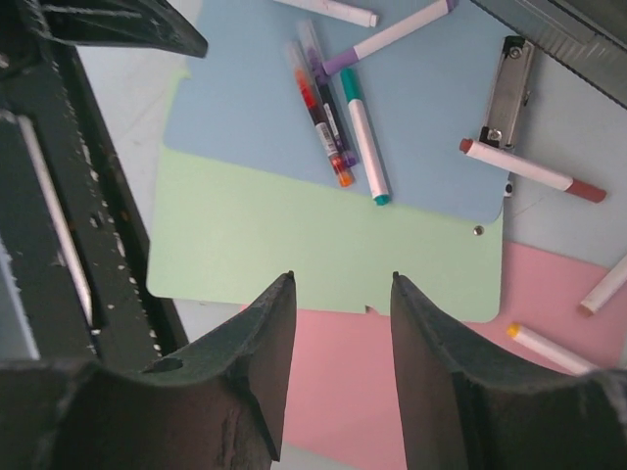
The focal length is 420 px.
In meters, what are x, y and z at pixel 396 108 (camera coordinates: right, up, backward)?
(0.071, 0.108, -0.356)

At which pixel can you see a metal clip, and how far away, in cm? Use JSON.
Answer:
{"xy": [508, 93], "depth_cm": 32.9}

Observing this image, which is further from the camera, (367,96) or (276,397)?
(367,96)

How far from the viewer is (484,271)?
0.327 meters

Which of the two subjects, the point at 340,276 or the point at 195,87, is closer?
the point at 340,276

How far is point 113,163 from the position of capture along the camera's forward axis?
429mm

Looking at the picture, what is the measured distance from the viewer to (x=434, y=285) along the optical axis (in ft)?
1.106

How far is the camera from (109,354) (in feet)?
1.347

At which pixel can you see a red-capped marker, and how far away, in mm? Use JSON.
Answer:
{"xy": [531, 168], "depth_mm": 314}

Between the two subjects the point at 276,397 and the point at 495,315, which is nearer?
the point at 276,397

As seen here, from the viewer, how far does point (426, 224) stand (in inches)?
13.46

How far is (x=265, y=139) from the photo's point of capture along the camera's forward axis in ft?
1.259

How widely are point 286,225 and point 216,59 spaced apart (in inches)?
6.83

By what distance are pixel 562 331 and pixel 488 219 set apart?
0.107 metres

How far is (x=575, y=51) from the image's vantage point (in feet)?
0.858

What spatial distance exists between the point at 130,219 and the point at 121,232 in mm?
15

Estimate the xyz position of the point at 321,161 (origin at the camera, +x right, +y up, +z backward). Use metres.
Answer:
(0.008, 0.064, -0.369)

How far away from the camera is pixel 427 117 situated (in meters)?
0.349

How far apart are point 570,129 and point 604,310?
0.149 metres
